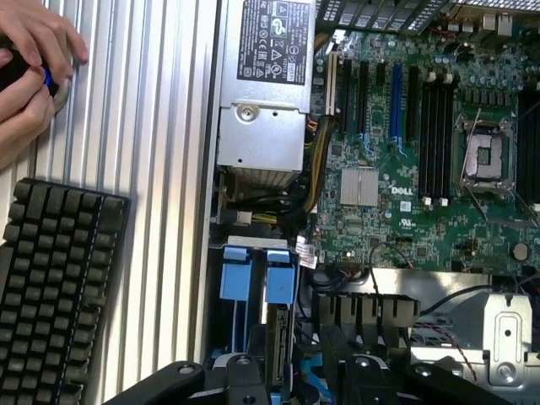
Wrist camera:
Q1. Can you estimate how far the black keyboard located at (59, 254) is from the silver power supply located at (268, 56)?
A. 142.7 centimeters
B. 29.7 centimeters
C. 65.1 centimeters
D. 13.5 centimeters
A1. B

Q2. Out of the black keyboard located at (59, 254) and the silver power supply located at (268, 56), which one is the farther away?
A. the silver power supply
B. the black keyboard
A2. B

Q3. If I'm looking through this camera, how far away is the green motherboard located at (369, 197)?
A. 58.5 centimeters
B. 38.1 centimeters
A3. B

